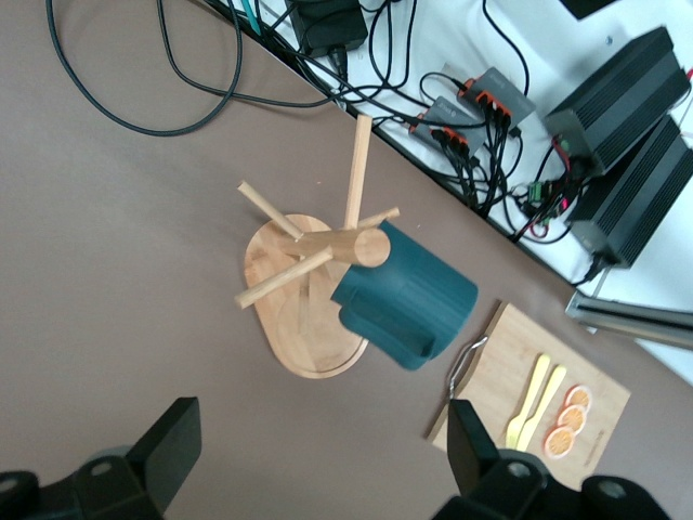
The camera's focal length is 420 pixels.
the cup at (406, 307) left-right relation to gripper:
right
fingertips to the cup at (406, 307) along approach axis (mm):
154
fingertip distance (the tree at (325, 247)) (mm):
171
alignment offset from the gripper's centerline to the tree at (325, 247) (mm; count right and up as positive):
[-8, 62]
